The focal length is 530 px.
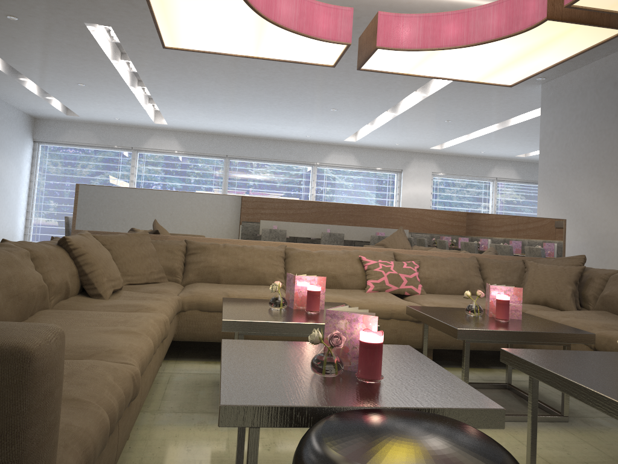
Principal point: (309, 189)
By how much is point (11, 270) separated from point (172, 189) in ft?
28.2

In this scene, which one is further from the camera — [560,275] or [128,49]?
[128,49]

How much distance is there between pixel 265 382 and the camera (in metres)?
1.33

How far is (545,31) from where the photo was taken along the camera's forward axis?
2790 mm

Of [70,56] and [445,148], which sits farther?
[445,148]

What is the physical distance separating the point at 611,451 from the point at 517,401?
0.60 metres

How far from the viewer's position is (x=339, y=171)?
1084 centimetres

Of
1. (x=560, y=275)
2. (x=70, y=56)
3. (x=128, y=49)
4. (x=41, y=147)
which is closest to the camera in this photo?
(x=560, y=275)

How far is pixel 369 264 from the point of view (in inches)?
143

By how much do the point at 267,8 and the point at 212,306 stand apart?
1.66 metres

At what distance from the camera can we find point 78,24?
4826 mm

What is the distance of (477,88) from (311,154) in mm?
4948

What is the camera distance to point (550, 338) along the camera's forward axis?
236cm

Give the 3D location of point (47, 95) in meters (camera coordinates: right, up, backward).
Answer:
(-4.08, 1.48, -8.34)

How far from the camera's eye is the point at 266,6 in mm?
2835

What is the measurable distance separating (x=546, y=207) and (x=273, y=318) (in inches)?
164

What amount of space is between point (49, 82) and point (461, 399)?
7171 mm

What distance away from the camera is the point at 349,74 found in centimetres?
581

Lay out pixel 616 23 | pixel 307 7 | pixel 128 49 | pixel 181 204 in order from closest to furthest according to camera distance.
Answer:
pixel 616 23, pixel 307 7, pixel 181 204, pixel 128 49

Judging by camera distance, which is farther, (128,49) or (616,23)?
(128,49)

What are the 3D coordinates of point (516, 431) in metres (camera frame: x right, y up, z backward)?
(0.88, -1.02, -2.26)

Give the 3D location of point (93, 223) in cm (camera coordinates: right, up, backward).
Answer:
(-151, -24, -375)

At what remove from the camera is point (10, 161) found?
889 centimetres
